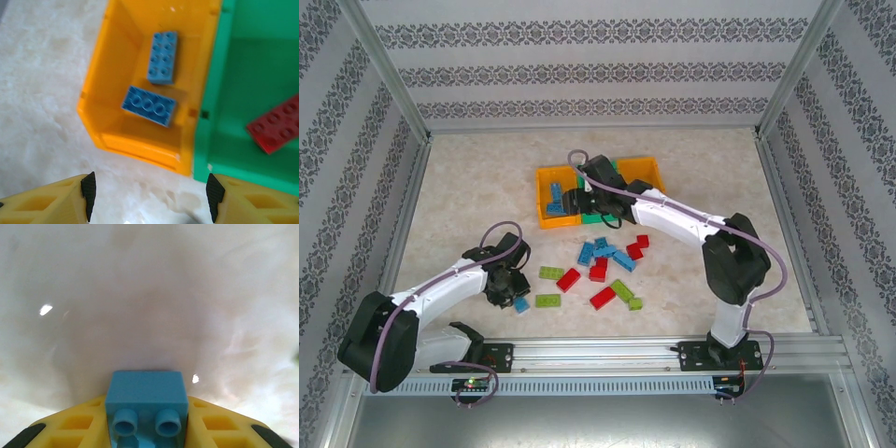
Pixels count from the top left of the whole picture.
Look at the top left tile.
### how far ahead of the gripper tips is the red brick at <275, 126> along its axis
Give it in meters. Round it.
The forward distance from the fingertips along the tool axis to the red brick at <275, 126> is 0.08 meters.

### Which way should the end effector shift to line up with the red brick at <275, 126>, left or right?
To grasp the red brick at <275, 126>, the jaws have to slide right.

